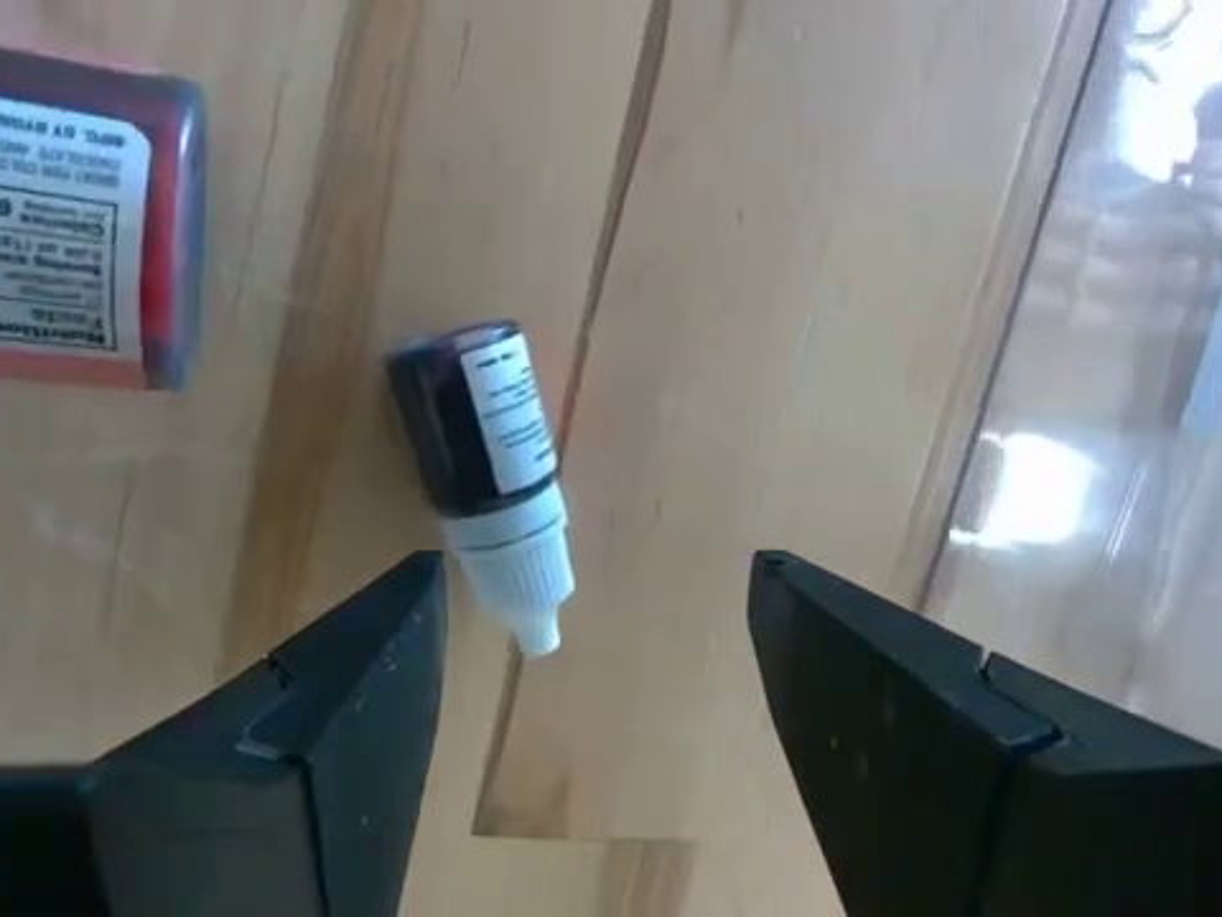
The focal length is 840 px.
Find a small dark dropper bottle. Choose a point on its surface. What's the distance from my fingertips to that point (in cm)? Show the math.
Where the fingertips would meet: at (618, 597), depth: about 10.9 cm
Small dark dropper bottle: at (482, 477), depth: about 11.1 cm
Forward = object depth - fingertip depth = 11.1 - 10.9 = 0.2 cm
Right of the fingertips: about -1.8 cm
Down from the fingertips: about -1.6 cm
Total distance = sqrt(forward^2 + right^2 + down^2) = sqrt(0.2^2 + (-1.8)^2 + (-1.6)^2) = 2.4 cm
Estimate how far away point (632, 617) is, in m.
0.140
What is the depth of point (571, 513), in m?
0.134
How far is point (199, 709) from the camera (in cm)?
6.6
